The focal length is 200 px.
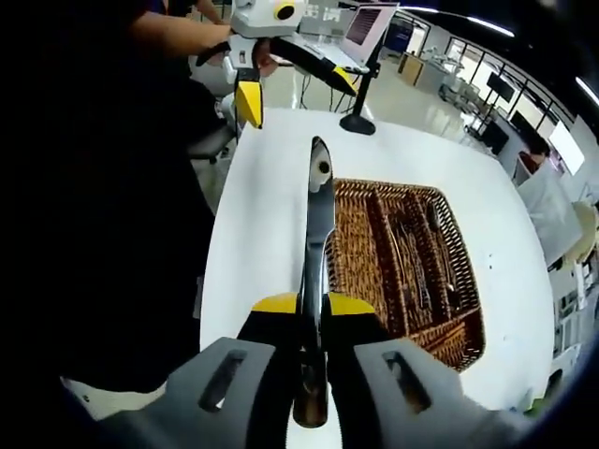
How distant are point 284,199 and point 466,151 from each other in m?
0.763

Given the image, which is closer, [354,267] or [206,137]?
[354,267]

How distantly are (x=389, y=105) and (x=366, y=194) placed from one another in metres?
3.025

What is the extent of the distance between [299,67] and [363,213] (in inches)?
10.31

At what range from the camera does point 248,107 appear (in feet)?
0.487

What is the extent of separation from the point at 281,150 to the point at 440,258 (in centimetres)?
39.5

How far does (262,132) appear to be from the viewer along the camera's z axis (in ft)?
1.465

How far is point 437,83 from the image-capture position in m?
3.339

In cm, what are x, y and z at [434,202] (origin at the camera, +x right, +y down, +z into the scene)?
(26.2, -1.3, 35.6)

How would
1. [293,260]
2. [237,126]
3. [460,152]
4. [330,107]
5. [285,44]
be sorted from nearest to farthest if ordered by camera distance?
[285,44], [293,260], [460,152], [237,126], [330,107]

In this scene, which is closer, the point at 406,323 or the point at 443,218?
the point at 406,323

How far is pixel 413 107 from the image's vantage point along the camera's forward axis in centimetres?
282.2

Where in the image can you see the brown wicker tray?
(463,327)

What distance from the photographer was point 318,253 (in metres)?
0.120

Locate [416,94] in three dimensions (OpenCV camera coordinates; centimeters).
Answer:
(233.0, -251.7, 335.0)

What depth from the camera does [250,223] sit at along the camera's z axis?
12.09 inches

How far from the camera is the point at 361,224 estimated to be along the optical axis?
0.331 metres

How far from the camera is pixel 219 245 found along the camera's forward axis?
278mm
